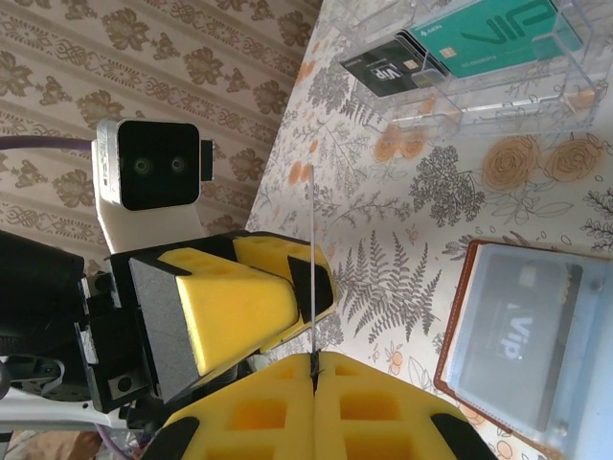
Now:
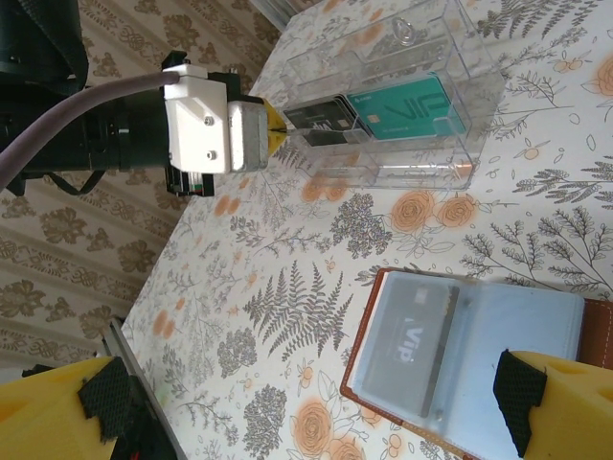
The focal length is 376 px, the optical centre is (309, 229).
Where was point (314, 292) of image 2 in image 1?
[397, 267]
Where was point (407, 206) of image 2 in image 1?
[502, 158]
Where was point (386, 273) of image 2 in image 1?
[480, 246]
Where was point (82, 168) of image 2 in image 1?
moved
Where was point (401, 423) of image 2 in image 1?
[511, 431]
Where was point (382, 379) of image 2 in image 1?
[483, 376]
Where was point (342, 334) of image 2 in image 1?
[432, 317]
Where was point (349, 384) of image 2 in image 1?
[443, 378]
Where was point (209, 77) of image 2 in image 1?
moved
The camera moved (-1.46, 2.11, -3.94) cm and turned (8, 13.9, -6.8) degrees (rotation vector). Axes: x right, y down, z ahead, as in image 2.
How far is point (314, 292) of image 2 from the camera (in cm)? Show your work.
Match in image 1: (397, 267)
Lens distortion: small
With the camera's turn undone = (397, 267) rotated by (-8, -13.9, 6.8) degrees = (297, 324)
Disparity in y = 324 − 292 = 32 px
Pixels from centre = 324 − 229 = 95 px
Depth = (focal length × move down − pixels from centre × move ahead) / disparity = (376 × 2.11 − 95 × (-3.94)) / 32 = (793.36 − (-374.3)) / 32 = 1167.66 / 32 = 36.5 cm
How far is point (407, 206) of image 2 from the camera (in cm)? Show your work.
Match in image 1: (502, 158)
Lens distortion: small
With the camera's turn undone = (502, 158) rotated by (-8, -13.9, 6.8) degrees = (399, 231)
Disparity in y = 231 − 206 = 25 px
Pixels from centre = 231 − 229 = 2 px
Depth = (focal length × move down − pixels from centre × move ahead) / disparity = (376 × 2.11 − 2 × (-3.94)) / 25 = (793.36 − (-7.88)) / 25 = 801.24 / 25 = 32.0 cm
